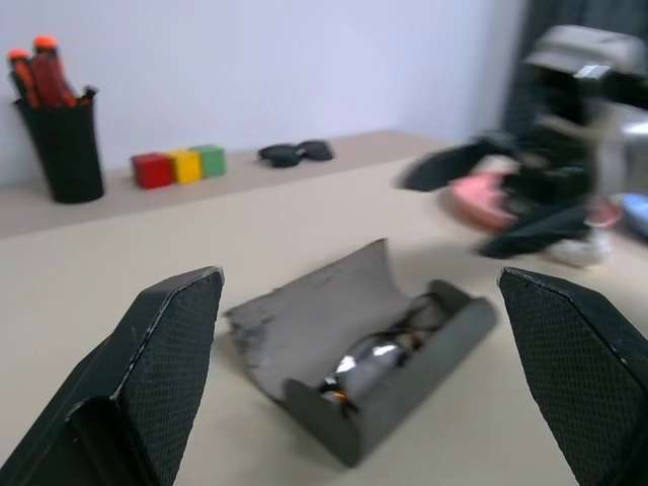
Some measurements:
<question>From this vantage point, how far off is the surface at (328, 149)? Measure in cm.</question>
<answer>72.5 cm</answer>
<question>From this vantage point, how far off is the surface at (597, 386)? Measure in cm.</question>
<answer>6.6 cm</answer>
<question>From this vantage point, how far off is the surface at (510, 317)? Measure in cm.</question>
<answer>9.7 cm</answer>
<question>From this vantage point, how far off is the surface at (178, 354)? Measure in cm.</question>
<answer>7.4 cm</answer>
